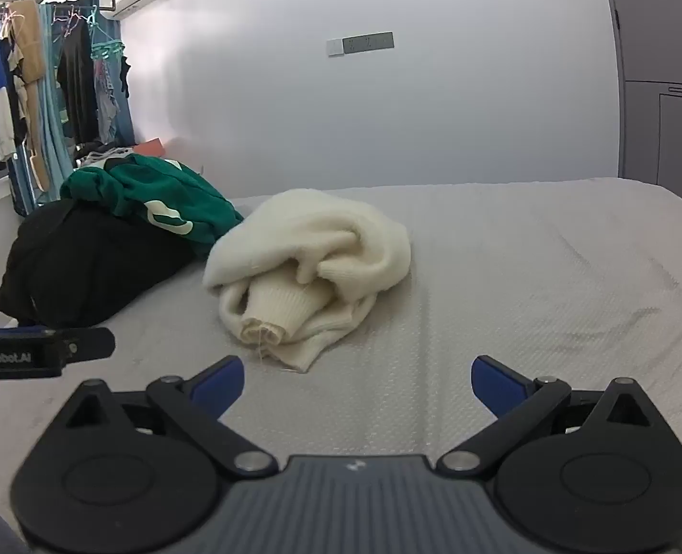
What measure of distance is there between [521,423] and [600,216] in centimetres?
73.7

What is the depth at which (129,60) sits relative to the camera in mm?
1640

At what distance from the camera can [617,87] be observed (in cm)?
126.3

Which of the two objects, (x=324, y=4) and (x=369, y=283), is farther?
(x=324, y=4)

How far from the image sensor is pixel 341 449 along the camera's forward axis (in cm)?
29.8

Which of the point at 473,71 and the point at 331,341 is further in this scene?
the point at 473,71

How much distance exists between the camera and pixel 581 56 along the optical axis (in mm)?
1245

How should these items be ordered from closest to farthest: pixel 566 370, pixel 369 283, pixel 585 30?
1. pixel 566 370
2. pixel 369 283
3. pixel 585 30

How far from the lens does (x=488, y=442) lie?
6.0cm

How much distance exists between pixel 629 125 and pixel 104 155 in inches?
109.31

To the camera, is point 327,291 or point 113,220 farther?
point 113,220

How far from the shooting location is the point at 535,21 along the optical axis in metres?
1.23

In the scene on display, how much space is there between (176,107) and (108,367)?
6.118ft

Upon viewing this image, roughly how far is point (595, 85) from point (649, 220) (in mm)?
1384

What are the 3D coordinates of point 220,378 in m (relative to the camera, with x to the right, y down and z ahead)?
(-0.039, 0.033, 0.107)

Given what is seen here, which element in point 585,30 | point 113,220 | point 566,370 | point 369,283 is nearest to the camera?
point 566,370

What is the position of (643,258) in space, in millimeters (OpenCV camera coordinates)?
(507, -31, 429)

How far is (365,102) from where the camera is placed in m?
1.64

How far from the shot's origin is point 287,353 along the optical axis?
0.41 metres

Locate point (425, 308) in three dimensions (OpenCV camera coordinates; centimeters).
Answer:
(11.0, 4.1, 45.0)

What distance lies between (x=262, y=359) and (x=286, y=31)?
178.4 centimetres

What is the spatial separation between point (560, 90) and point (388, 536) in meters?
2.02

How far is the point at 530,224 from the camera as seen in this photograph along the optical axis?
0.60 metres
